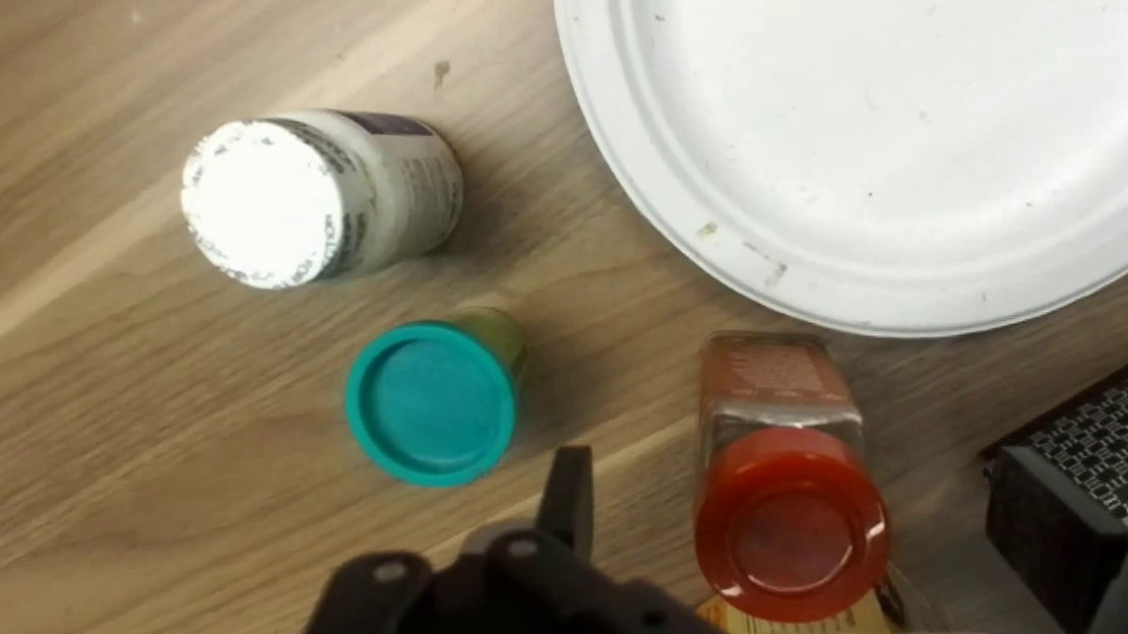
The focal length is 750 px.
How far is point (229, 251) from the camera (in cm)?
17.8
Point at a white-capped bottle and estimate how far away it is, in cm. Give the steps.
Pixel: (322, 189)
Edges: (309, 110), (335, 276)
Size in the image = sqrt((335 - 309)^2 + (276 - 110)^2) = 168 px
True size ≈ 4.1 cm
Depth = focal length * true size / size in the image = 750 * 4.1 / 168 = 18.3 cm
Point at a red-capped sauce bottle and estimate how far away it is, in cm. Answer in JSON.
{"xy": [793, 534], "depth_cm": 16.8}
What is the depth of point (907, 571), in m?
0.285
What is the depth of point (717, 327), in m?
0.261
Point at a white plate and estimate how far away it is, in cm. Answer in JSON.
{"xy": [915, 164], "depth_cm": 23.9}
